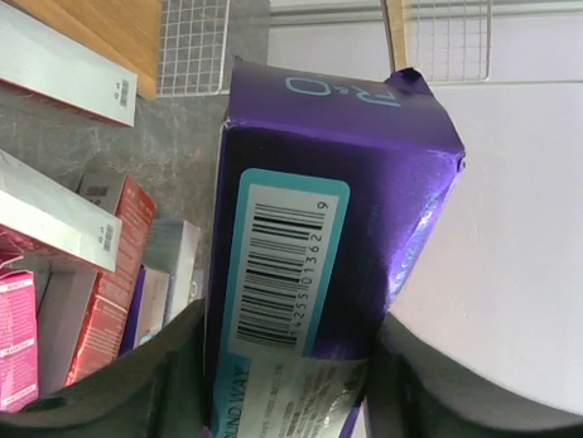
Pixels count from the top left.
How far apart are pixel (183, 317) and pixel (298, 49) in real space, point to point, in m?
0.889
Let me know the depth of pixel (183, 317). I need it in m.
0.120
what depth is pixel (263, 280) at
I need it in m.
0.102
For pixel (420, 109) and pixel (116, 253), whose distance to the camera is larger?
pixel (116, 253)
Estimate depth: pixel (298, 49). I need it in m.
0.940
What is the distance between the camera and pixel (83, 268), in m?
0.348
